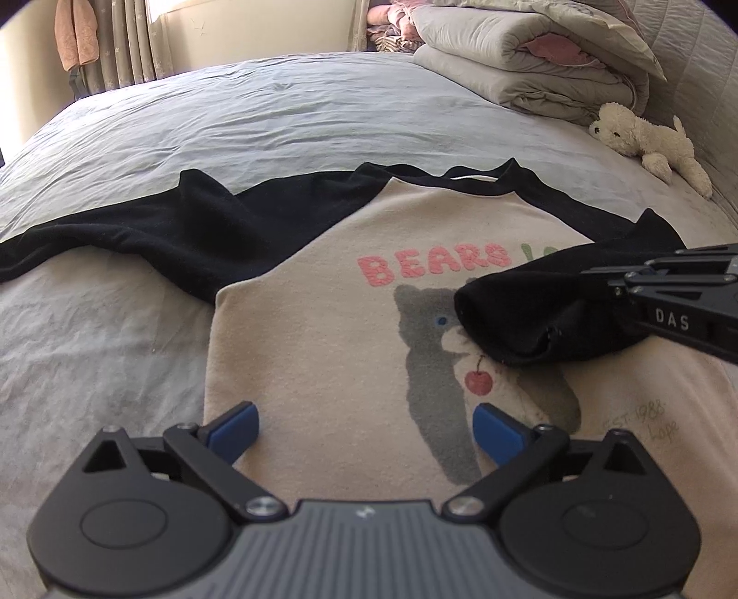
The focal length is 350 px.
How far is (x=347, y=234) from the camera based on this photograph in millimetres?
242

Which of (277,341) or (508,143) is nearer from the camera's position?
(277,341)

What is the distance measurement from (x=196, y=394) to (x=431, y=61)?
1.096 meters

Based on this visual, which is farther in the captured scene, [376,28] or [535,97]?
[376,28]

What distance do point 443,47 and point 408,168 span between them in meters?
0.755

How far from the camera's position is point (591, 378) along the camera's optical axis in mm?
175

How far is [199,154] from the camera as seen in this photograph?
0.362 m

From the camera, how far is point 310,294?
203mm

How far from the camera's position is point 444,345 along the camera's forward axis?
189 mm

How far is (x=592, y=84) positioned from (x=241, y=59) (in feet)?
7.250

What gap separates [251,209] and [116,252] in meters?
0.129

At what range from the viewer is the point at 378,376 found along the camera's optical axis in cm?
17.3

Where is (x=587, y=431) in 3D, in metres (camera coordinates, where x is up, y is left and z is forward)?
(-0.059, -0.123, 0.154)

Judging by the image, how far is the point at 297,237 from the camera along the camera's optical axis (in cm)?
23.7

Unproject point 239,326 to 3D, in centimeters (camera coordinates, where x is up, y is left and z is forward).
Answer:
(-0.1, 6.8, 18.1)

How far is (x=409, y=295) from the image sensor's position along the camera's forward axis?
212mm

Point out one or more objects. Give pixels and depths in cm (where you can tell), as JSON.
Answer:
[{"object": "white plush toy", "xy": [646, 138]}, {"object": "bed sheet", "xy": [231, 120], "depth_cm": 45.4}, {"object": "cream shirt", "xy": [323, 332], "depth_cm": 18.8}]
